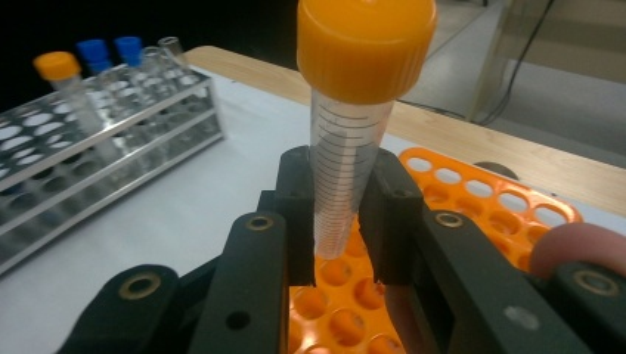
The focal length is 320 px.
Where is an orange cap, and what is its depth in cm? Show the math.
Location: (58, 67)
Edge pixels: (56, 52), (56, 80)
Apparent size = 80 - 52 = 28 px
Real size ≈ 1.9 cm
Distance = focal length × real size / apparent size = 320 × 1.9 / 28 = 21.7 cm
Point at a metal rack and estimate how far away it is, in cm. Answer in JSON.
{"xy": [61, 182], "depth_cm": 25.3}
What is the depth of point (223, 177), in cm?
31.4
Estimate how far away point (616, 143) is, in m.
1.364
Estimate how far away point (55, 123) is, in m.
0.261
